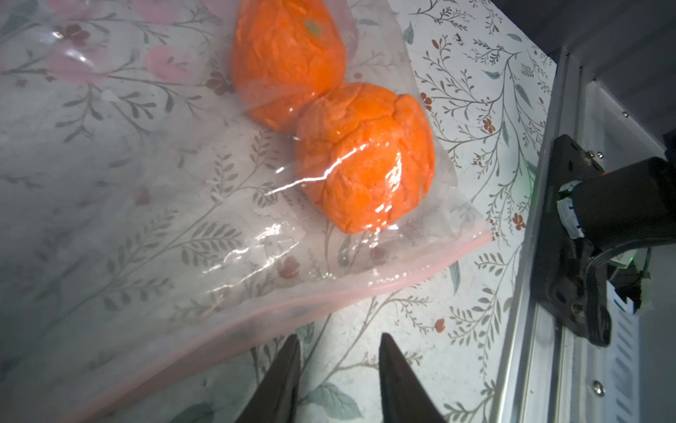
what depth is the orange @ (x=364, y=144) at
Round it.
about 11 cm
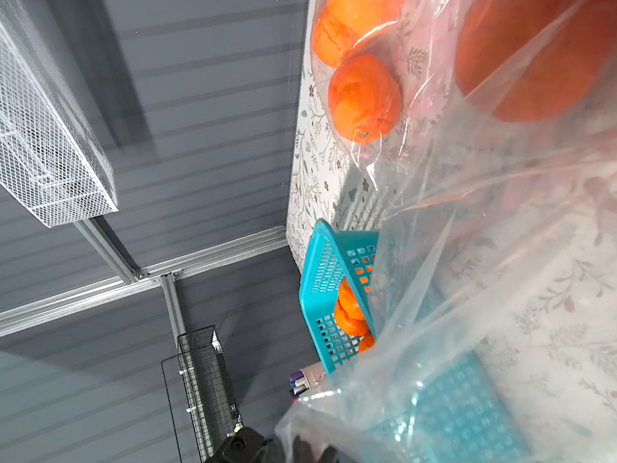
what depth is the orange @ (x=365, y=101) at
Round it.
about 32 cm
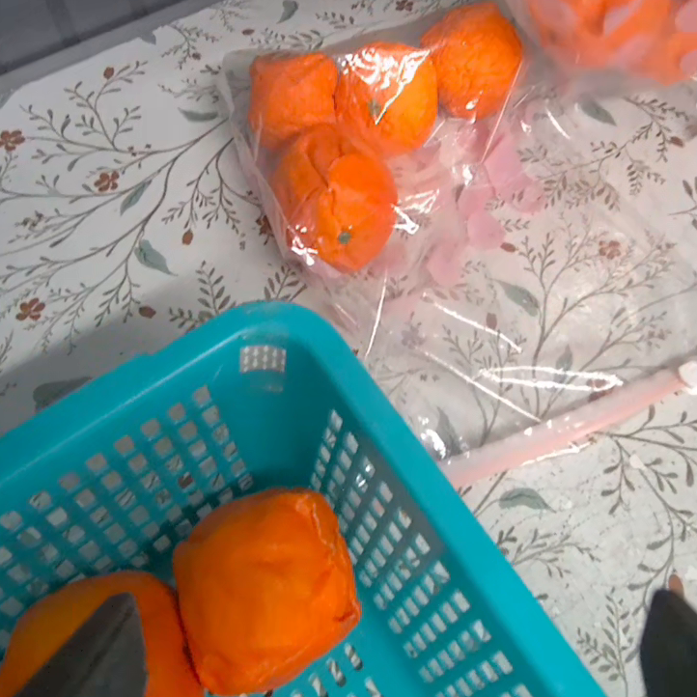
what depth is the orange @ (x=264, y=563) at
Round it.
about 24 cm
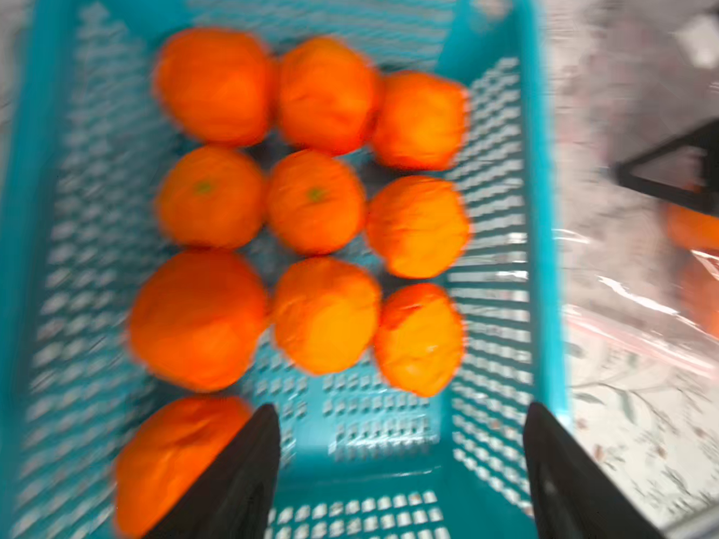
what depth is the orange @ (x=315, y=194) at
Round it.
about 23 cm
